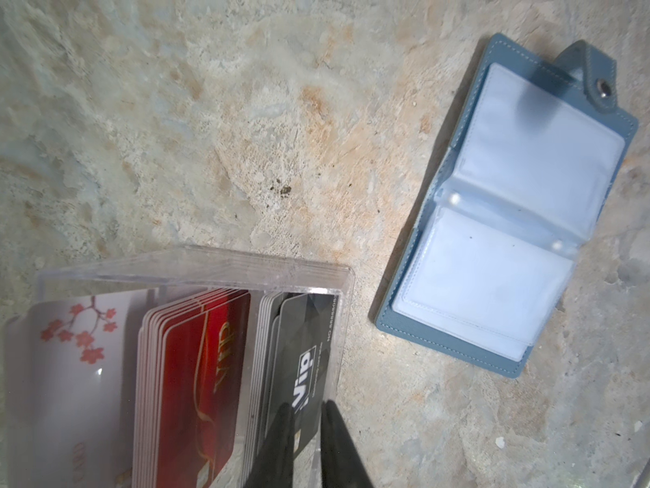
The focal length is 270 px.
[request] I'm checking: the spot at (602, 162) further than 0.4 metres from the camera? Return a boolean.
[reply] false
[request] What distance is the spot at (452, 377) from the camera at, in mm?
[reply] 179 millimetres
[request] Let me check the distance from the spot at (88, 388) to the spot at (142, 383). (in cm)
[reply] 2.2 centimetres
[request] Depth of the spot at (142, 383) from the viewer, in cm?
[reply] 7.9 centimetres
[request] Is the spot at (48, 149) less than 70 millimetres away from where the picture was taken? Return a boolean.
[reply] false
